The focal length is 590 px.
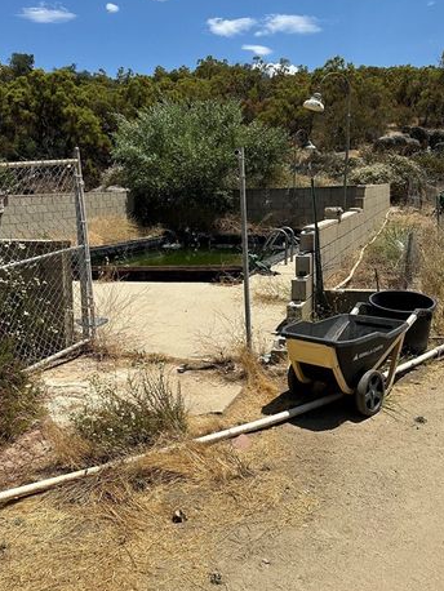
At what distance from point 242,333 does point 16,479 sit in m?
3.20

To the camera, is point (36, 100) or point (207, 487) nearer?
point (207, 487)

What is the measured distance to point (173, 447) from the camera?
3413mm

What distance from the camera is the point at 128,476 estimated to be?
3189mm

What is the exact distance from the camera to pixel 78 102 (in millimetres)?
22831

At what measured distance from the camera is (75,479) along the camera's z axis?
3.20 metres

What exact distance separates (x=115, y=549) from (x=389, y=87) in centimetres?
3486

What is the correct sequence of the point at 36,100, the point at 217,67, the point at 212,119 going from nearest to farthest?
1. the point at 212,119
2. the point at 36,100
3. the point at 217,67

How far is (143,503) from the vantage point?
304 centimetres

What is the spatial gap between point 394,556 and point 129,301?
5.71 metres

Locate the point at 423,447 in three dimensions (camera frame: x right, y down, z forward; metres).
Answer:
(1.24, 0.93, 3.74)

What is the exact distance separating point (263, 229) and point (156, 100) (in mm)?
12288

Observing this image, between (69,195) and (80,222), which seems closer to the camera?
(80,222)

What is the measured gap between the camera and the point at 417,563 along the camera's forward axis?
2652 millimetres

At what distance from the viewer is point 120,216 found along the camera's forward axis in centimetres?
1724

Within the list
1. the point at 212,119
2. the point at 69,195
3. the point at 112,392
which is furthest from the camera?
the point at 212,119

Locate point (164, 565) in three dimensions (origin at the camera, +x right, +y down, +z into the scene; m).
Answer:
(-0.25, 1.17, 2.63)

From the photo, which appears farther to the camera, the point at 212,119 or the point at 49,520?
the point at 212,119

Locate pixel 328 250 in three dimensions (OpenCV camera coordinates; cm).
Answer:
(146, -62, 808)

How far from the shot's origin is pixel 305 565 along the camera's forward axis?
264 centimetres

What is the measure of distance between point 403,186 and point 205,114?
23.4 feet

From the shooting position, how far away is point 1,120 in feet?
74.2

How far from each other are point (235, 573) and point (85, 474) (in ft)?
3.40
